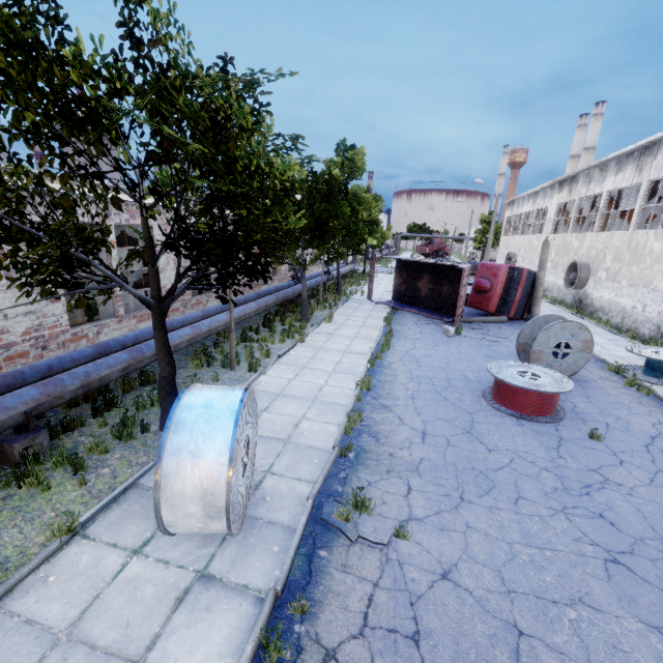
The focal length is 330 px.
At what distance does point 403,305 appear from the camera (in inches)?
856

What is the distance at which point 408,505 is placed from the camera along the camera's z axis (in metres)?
5.60

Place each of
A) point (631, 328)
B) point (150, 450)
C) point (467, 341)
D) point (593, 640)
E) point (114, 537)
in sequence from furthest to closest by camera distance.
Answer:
point (631, 328) → point (467, 341) → point (150, 450) → point (114, 537) → point (593, 640)

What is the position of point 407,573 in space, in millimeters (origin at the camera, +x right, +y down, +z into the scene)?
(1023, 3249, 4453)

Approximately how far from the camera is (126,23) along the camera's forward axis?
13.0 feet

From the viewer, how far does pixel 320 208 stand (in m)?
12.5

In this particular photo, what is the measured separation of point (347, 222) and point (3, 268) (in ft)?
42.1

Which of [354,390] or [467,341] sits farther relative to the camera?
[467,341]

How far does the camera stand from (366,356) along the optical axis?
12383 millimetres

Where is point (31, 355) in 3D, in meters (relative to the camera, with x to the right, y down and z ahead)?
(-8.09, 0.66, 8.94)

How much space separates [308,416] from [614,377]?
36.8ft

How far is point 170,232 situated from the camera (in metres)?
5.98

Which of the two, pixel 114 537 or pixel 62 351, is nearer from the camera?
pixel 114 537

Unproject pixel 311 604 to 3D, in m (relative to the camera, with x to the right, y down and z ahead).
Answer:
(-0.24, 3.31, 4.02)

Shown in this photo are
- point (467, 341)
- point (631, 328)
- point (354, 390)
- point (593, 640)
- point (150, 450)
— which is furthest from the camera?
point (631, 328)

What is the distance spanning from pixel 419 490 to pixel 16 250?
7.82 m

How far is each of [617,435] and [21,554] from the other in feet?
38.3

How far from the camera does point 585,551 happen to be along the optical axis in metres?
4.93

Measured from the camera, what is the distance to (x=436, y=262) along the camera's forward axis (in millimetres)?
18172

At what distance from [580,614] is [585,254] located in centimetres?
2577

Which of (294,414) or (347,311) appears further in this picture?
(347,311)

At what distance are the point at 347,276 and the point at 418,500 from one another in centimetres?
2952

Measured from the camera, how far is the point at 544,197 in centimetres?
3250
